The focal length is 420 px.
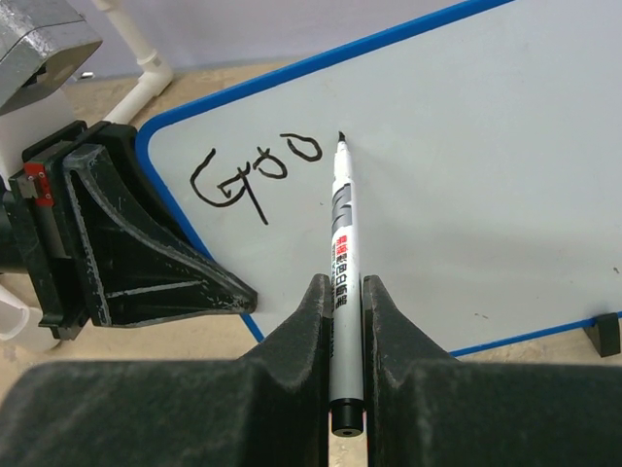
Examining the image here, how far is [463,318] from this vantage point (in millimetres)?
261

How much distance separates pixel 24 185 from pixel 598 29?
0.251 meters

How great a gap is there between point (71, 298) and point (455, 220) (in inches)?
8.04

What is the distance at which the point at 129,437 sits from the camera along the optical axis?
0.034 meters

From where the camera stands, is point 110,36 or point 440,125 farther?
point 110,36

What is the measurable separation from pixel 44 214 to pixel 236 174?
0.284 ft

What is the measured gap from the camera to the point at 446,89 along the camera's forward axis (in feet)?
0.609

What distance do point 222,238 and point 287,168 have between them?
2.24 inches

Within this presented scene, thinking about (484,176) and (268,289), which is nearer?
(484,176)

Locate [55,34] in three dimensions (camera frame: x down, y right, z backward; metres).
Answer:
(-0.076, -0.096, -0.171)

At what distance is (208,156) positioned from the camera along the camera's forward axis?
0.212 m

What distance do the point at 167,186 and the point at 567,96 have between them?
19.8 cm

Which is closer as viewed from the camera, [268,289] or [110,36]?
[268,289]

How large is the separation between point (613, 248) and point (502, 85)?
0.122 meters

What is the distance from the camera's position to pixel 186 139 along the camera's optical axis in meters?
0.209

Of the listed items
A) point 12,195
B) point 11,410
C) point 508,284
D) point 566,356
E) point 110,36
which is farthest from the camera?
point 110,36

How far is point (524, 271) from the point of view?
23.8 centimetres

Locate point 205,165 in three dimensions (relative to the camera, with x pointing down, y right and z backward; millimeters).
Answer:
(-33, -52, -215)

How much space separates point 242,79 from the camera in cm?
60.9

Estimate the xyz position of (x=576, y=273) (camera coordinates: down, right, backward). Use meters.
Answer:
(0.024, 0.158, -0.235)

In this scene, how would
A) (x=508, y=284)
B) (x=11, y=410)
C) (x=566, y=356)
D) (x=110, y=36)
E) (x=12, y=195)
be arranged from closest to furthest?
(x=11, y=410)
(x=12, y=195)
(x=508, y=284)
(x=566, y=356)
(x=110, y=36)

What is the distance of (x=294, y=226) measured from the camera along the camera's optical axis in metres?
0.230

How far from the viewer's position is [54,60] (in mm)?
173
